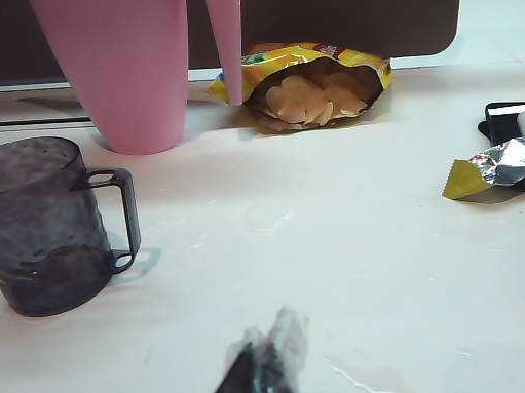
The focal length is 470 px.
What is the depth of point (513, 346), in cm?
27.1
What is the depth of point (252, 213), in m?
0.40
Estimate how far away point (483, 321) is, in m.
0.29
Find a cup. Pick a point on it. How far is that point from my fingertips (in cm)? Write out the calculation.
Where the fingertips would meet: at (260, 352), depth ≈ 9.6 cm
Cup: at (38, 234), depth ≈ 28.6 cm
Ahead = object depth - fingertip depth = 28.6 - 9.6 = 19.0 cm
Right of the fingertips ≈ -15.3 cm
Down from the fingertips ≈ 0.2 cm
Total distance = √(ahead² + right² + down²) = √(19.0² + (-15.3)² + 0.2²) = 24.4 cm
